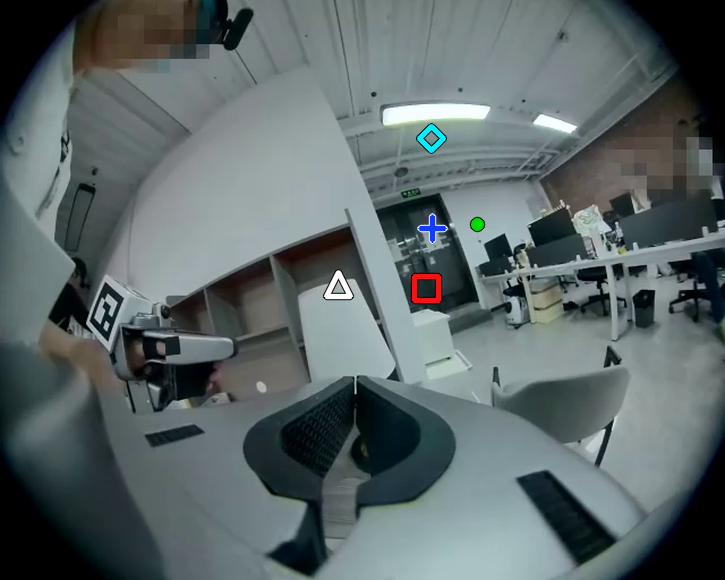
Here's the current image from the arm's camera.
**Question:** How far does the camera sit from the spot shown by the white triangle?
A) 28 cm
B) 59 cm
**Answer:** A) 28 cm

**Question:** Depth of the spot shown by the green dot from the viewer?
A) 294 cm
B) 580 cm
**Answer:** A) 294 cm

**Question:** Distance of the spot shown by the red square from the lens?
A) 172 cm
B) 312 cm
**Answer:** B) 312 cm

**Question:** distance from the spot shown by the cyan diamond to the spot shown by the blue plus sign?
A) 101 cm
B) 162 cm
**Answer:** B) 162 cm

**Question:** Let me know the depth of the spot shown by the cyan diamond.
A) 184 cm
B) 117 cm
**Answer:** A) 184 cm

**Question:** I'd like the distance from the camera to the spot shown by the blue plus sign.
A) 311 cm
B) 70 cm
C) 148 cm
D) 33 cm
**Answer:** A) 311 cm

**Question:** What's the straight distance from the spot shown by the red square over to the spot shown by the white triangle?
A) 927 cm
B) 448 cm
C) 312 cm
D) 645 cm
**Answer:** C) 312 cm

